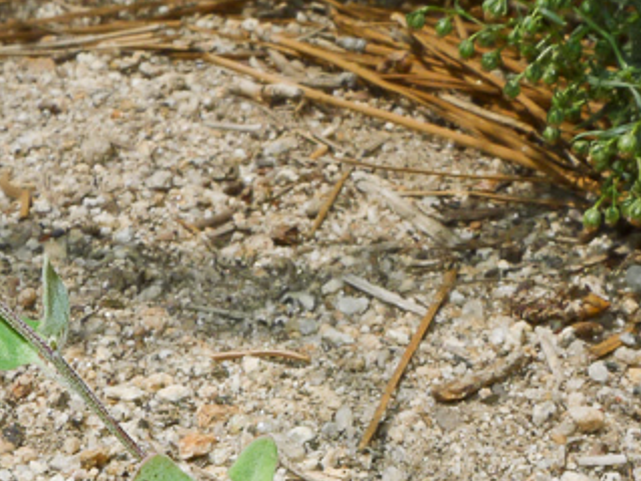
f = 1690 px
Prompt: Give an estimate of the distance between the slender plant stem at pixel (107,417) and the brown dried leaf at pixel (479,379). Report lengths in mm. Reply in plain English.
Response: I'd say 119mm.

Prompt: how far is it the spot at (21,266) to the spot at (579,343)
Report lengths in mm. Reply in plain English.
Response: It's about 130mm.

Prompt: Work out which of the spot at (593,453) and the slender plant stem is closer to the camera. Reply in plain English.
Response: Pretty sure it's the slender plant stem.

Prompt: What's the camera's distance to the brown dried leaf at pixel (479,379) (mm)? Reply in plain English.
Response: 361mm, roughly.

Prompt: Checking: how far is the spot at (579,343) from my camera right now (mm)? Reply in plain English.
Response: Roughly 370mm from the viewpoint.

